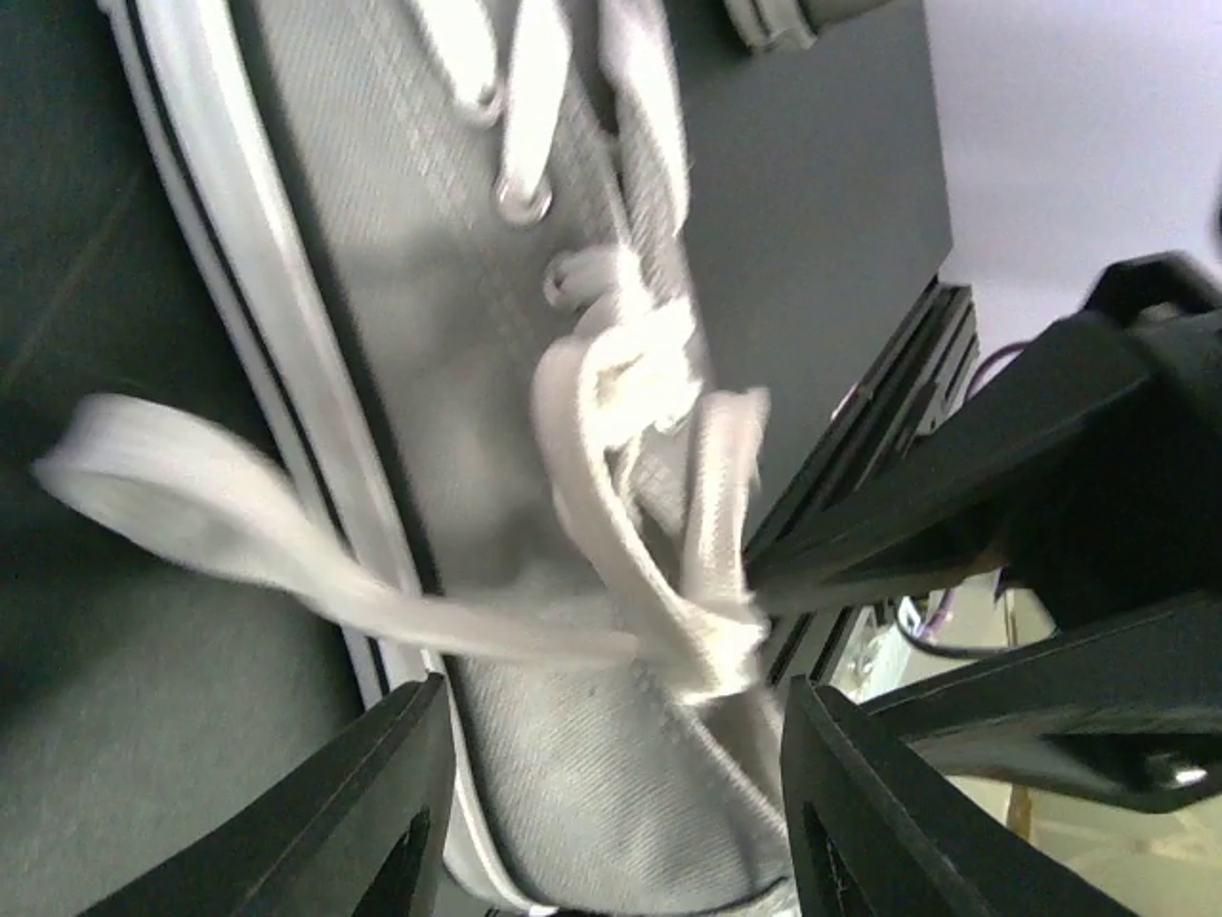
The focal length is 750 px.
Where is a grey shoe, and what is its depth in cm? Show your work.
Location: (451, 291)
Edge pixels: (52, 456), (753, 456)
Span in pixels = 753 - 52 = 701 px
Real span ≈ 10.1 cm
Distance = focal length · real span / span in pixels = 750 · 10.1 / 701 = 10.8 cm
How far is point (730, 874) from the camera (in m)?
0.131
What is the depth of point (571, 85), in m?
0.117
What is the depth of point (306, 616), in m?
0.132
